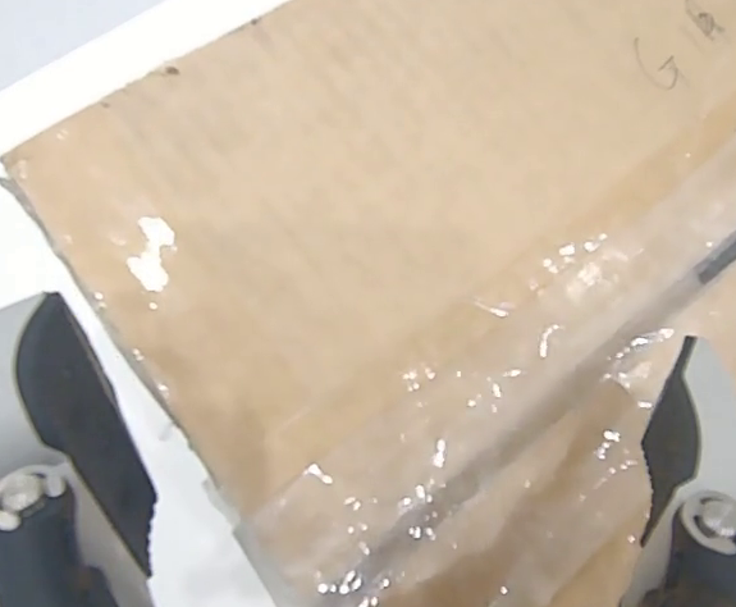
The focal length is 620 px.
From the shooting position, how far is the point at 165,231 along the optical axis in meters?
0.13

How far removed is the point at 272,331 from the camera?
0.13m

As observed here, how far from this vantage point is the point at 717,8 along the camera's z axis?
17.4 cm

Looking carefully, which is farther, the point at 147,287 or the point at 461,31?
the point at 461,31

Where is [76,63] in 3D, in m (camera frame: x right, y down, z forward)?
(-0.161, -0.133, 0.336)

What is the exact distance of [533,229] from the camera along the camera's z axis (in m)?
0.14

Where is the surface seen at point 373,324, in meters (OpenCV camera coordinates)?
(0.001, 0.004, 0.130)

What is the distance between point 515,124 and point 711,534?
10.4 centimetres

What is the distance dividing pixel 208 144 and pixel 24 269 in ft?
0.68

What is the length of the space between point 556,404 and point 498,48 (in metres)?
0.09

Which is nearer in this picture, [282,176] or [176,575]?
[282,176]

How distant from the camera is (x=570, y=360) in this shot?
0.13 metres

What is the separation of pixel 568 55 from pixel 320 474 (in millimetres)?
124

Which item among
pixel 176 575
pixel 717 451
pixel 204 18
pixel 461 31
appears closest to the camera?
pixel 717 451

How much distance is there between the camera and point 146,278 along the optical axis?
0.13 meters

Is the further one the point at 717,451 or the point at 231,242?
the point at 231,242

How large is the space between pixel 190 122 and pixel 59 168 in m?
0.03

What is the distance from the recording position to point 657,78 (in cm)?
16.2

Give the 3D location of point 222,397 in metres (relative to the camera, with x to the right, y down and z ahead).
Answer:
(-0.029, 0.019, 0.122)

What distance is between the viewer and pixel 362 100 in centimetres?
14.9

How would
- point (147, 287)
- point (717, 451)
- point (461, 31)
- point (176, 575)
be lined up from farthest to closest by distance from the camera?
point (176, 575) → point (461, 31) → point (147, 287) → point (717, 451)

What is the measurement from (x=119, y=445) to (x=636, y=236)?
0.396 feet

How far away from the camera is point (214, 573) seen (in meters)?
0.26
